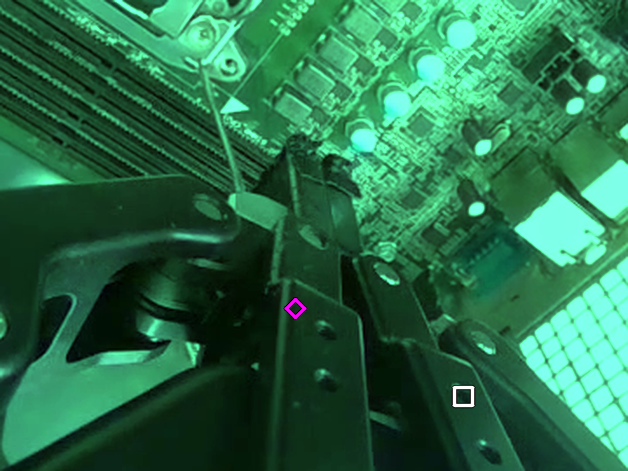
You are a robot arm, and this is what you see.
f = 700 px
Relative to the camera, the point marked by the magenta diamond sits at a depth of ninety-three millimetres.
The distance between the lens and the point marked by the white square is ninety-five millimetres.
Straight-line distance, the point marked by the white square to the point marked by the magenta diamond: twenty-six millimetres.
